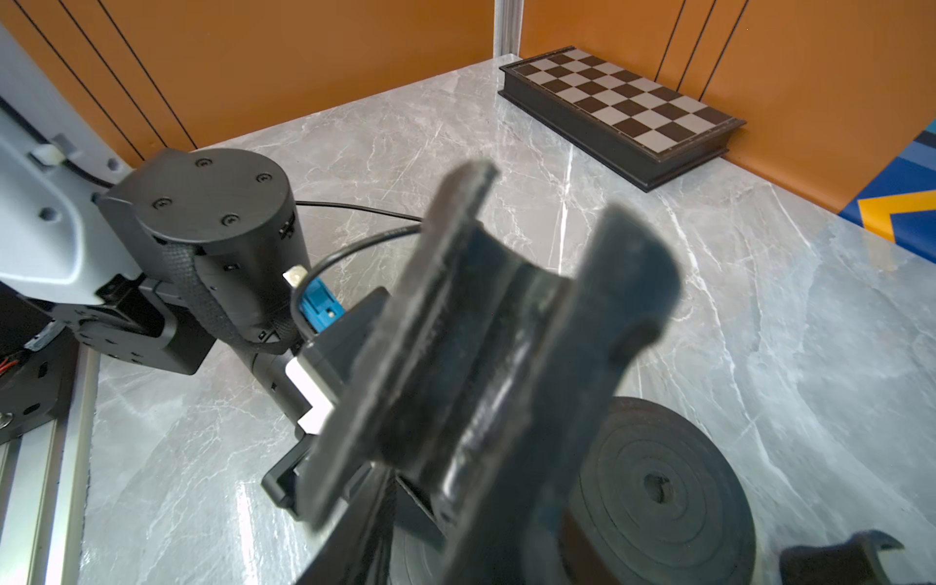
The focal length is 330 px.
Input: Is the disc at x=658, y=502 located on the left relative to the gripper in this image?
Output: no
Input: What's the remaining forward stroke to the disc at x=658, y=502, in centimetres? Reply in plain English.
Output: 5.6 centimeters forward.
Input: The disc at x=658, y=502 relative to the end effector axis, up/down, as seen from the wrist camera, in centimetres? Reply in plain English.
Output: The disc at x=658, y=502 is 10.2 centimeters down.
